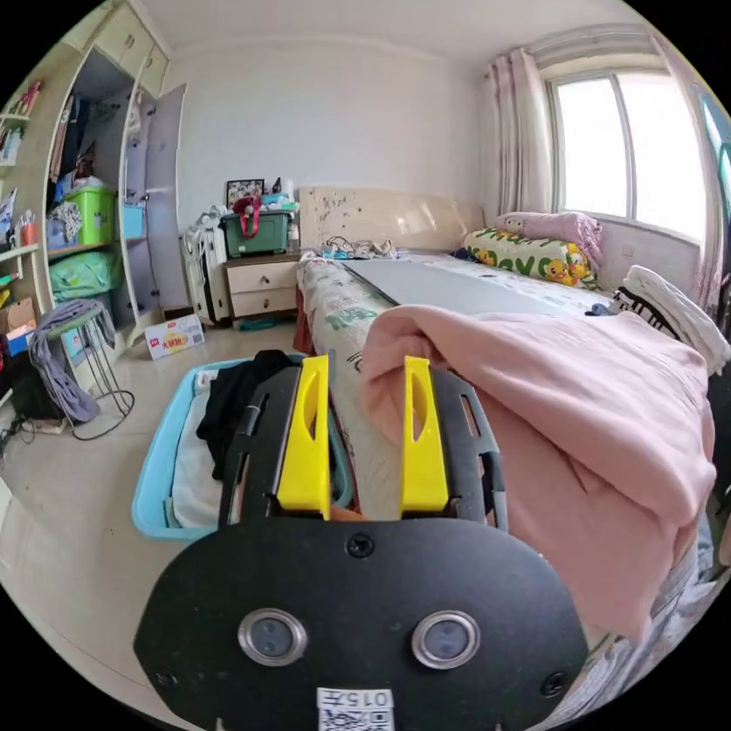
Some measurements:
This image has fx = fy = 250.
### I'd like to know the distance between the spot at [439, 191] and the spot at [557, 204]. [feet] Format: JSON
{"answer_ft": 5.5}

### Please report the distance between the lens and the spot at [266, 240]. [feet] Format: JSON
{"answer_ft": 7.4}

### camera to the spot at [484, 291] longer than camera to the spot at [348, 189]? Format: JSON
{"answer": false}

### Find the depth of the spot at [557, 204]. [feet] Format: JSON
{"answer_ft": 6.9}

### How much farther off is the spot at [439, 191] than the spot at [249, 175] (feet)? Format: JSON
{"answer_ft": 2.3}

